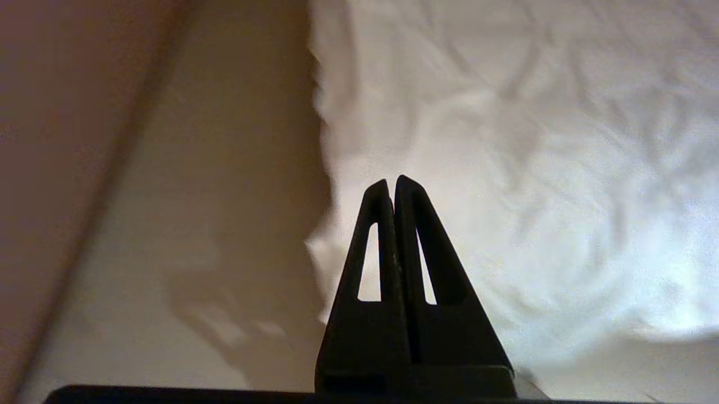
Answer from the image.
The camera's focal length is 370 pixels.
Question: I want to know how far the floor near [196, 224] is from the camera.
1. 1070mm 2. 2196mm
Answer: 1. 1070mm

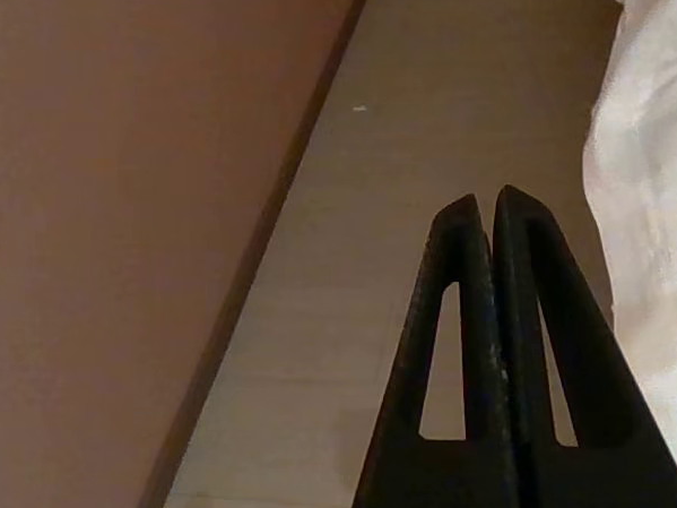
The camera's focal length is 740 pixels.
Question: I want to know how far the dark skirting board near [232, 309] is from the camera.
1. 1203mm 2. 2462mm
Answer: 1. 1203mm

